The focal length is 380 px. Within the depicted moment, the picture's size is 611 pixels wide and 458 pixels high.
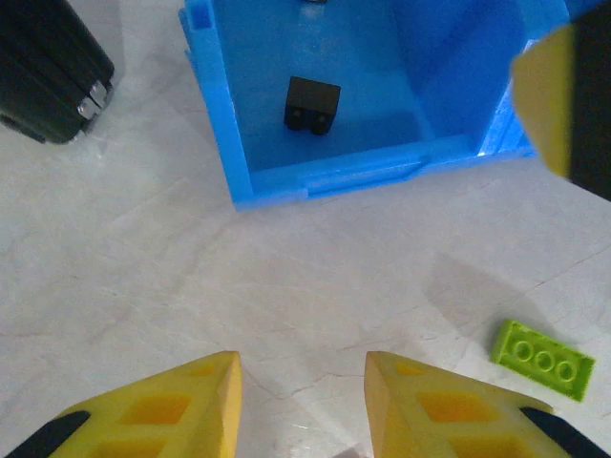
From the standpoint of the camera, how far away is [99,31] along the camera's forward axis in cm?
26.1

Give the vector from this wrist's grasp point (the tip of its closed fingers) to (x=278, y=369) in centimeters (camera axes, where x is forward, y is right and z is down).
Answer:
(15.0, -1.5, 5.5)

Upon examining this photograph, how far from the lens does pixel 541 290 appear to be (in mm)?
265

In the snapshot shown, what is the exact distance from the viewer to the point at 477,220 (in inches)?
10.52

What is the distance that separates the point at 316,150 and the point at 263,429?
7.38 inches

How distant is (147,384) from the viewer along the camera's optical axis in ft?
0.237

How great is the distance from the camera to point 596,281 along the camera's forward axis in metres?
0.269

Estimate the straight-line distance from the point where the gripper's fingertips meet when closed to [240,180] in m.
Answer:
0.116

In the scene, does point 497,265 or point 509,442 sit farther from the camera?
point 497,265

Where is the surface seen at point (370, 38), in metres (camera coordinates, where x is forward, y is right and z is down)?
(0.275, 0.052, -0.142)

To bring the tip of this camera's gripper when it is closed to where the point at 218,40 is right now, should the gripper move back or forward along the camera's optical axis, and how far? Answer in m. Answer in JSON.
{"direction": "forward", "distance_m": 0.056}

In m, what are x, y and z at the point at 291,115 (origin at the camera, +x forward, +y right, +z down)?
(0.237, -0.005, -0.072)

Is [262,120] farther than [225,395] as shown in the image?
Yes

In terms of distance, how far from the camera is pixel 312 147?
0.854ft

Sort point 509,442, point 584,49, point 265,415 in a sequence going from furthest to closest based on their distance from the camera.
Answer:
point 265,415 → point 584,49 → point 509,442

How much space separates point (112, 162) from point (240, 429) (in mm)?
194

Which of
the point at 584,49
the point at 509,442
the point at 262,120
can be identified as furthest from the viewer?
the point at 262,120

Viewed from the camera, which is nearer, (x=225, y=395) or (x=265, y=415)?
(x=225, y=395)

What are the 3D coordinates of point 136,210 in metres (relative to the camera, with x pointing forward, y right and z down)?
(0.248, -0.109, -0.013)

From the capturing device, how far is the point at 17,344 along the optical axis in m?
0.231

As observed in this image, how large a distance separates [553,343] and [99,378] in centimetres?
29.6

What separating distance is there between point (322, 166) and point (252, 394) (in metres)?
0.151

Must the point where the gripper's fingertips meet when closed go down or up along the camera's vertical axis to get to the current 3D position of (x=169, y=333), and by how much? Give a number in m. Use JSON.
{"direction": "down", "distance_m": 0.031}

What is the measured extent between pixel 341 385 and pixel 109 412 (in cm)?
20.4

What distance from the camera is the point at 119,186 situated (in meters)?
0.249

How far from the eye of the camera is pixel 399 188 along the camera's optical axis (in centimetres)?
26.5

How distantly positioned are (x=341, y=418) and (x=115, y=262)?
0.178m
